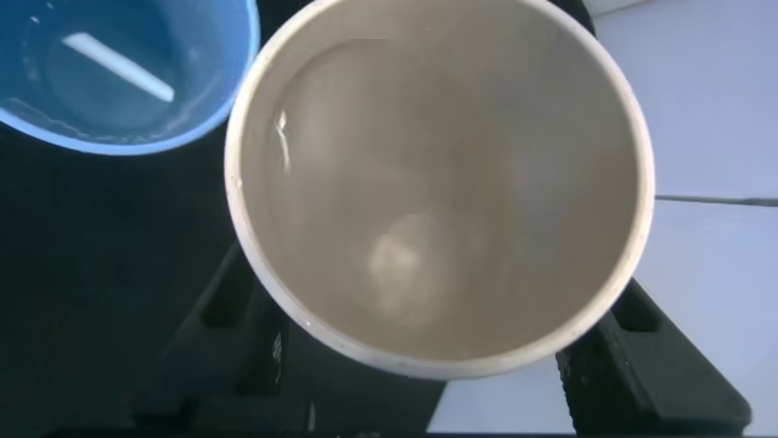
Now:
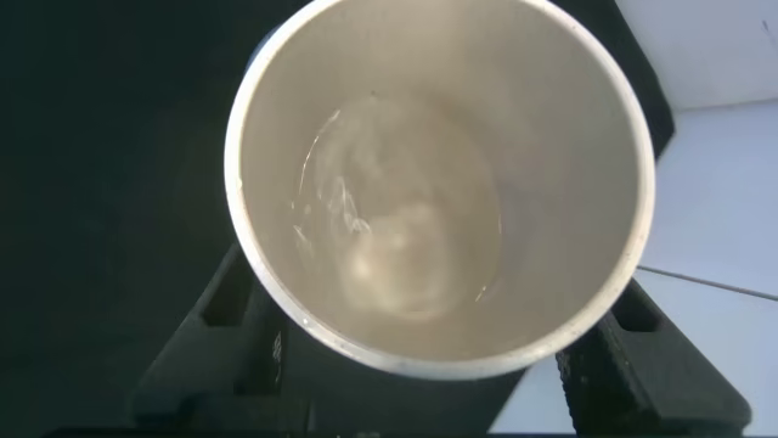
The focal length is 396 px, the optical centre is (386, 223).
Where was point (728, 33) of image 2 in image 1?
out of view
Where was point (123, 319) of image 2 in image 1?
out of view
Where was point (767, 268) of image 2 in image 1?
[707, 161]
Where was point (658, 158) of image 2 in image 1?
hidden
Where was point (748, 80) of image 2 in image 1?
out of view
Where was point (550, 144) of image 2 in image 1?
out of view
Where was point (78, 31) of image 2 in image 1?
out of view
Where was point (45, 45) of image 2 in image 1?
out of view
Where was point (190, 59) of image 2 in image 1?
out of view
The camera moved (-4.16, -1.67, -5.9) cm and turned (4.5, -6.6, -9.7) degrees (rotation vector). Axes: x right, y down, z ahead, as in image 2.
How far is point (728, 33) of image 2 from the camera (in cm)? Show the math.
Match in image 1: out of view, so can't triangulate
Estimated depth ≈ 35.2 cm
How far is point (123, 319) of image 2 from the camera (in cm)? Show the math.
Match in image 1: out of view, so can't triangulate
Estimated depth ≈ 23.0 cm
